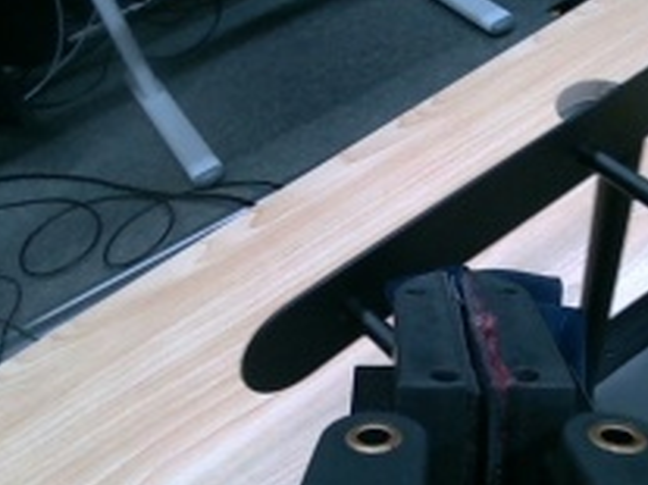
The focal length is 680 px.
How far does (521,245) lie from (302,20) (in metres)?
1.482

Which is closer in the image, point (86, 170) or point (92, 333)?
point (92, 333)

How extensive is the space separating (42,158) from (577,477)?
1674mm

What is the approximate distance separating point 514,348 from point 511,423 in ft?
0.041

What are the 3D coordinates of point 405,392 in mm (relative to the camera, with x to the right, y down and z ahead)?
(10, 18, 80)

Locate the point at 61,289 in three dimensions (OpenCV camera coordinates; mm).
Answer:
(-490, 91, 1319)

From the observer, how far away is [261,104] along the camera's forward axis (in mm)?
1548

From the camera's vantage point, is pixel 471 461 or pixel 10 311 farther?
pixel 10 311

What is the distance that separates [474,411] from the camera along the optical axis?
80 millimetres

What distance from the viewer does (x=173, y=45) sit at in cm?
177.9

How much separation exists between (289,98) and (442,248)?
57.07 inches

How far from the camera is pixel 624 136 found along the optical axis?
16.2 centimetres

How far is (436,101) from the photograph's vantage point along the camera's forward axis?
1.518ft

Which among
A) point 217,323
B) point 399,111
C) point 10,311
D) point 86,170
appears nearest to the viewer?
point 217,323

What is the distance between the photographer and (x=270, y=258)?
406 millimetres

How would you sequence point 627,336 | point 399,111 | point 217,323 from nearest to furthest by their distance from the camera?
point 627,336
point 217,323
point 399,111

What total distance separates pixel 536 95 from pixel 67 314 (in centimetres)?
105.1

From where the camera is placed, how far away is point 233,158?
1.454m

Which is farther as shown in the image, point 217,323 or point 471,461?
point 217,323

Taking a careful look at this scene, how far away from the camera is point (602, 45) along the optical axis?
0.462 m

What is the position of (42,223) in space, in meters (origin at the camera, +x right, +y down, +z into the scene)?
(-0.572, -0.036, 1.448)

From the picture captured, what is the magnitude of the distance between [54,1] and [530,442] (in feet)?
6.130

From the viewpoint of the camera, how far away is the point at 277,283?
392 millimetres
